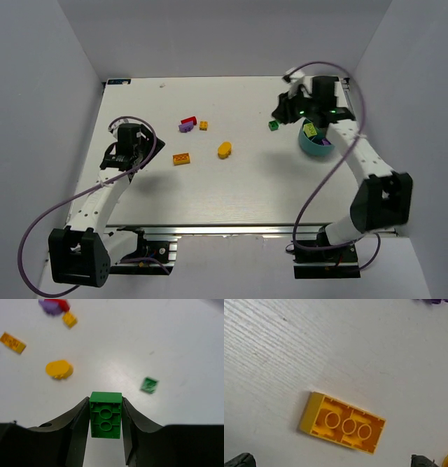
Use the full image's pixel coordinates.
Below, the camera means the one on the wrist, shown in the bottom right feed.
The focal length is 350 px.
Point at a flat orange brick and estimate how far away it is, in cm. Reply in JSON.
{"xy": [343, 422], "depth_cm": 27.4}
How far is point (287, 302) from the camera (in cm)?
25.3
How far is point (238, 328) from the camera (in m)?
0.240
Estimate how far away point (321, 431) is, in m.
0.277
